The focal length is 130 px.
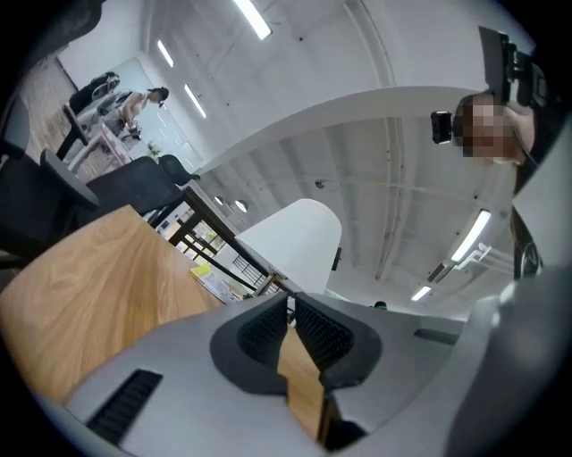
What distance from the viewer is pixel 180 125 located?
10.600ft

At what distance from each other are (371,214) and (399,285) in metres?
3.460

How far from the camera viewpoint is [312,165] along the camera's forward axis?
326.4cm

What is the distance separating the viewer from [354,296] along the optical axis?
16.428 ft

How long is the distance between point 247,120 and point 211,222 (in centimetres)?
381.7

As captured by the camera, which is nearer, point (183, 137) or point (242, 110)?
point (242, 110)

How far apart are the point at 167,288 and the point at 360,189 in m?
3.422

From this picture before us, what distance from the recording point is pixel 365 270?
518.3 centimetres

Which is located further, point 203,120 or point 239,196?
point 239,196

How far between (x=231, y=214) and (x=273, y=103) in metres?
6.044

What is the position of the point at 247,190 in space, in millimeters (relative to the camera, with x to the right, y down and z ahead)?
(-1951, -1780, 6247)

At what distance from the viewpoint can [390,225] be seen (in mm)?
2701

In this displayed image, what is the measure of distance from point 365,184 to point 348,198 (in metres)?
0.659

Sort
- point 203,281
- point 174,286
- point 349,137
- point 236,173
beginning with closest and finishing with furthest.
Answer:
point 174,286, point 203,281, point 349,137, point 236,173

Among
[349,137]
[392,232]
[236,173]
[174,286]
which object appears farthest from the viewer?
[236,173]

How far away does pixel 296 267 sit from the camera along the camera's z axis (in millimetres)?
202

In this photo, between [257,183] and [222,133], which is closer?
[222,133]

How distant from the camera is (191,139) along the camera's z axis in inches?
147.31

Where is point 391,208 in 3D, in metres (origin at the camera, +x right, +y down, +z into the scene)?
(2.169, -0.396, 2.397)

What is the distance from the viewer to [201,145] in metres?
4.070

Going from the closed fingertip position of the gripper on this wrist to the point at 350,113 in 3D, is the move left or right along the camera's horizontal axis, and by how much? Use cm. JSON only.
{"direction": "right", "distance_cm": 49.5}

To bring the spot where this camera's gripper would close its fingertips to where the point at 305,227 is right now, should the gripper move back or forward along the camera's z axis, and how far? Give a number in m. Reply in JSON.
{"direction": "forward", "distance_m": 0.130}

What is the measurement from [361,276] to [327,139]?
532.4cm

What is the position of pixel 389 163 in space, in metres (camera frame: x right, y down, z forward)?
(1.692, -1.064, 1.821)

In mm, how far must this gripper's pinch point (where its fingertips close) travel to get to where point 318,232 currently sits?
151

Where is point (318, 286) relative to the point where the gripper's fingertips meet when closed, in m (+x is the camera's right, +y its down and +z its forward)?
(0.047, 0.053, 0.115)

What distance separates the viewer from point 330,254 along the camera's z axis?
0.841 feet
